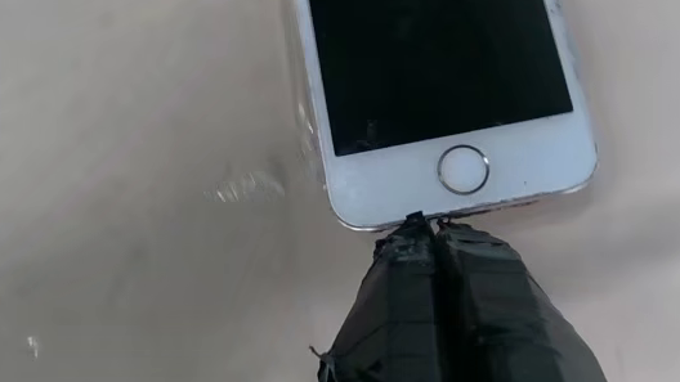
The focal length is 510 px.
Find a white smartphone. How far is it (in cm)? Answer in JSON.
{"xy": [448, 102], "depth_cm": 10.8}
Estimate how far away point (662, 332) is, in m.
0.117
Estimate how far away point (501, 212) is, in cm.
11.7
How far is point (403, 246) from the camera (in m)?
0.084
